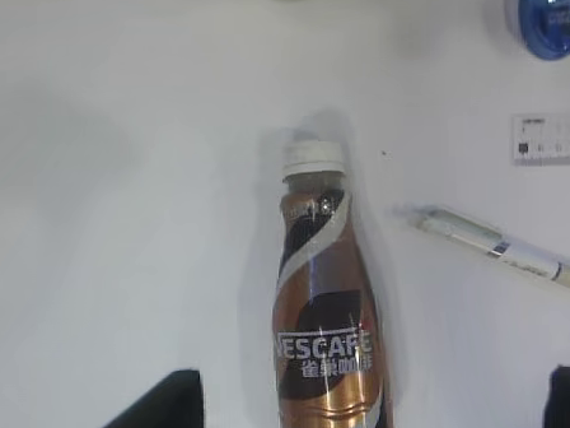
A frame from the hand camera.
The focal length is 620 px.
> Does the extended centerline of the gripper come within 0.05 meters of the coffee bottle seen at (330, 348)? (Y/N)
N
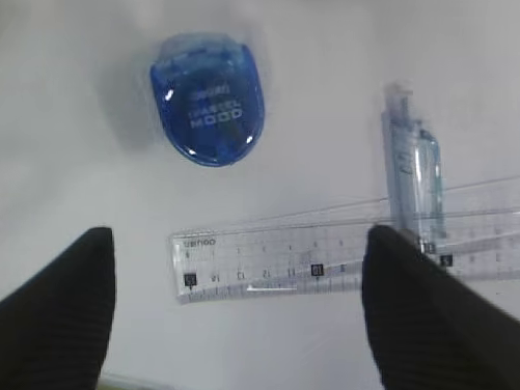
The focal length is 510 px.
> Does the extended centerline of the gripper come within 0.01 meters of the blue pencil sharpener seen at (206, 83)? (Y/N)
N
